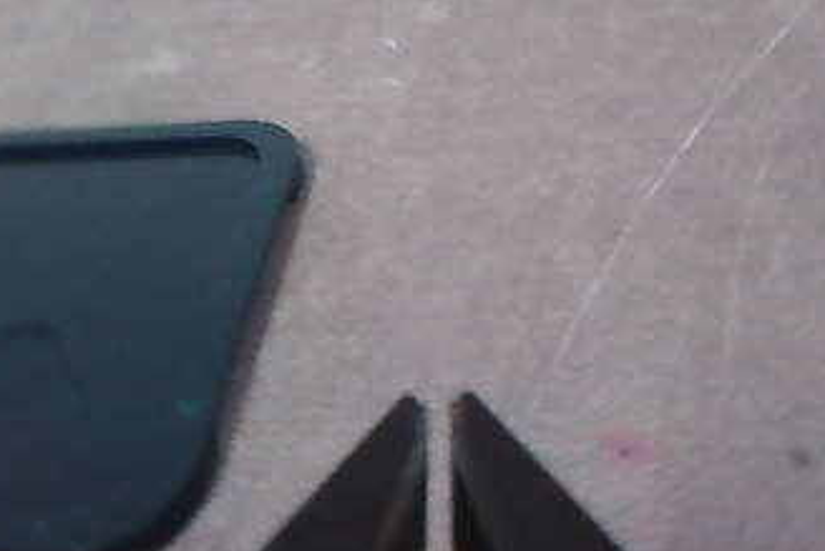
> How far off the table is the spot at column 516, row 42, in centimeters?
0.0
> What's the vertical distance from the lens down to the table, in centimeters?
20.4
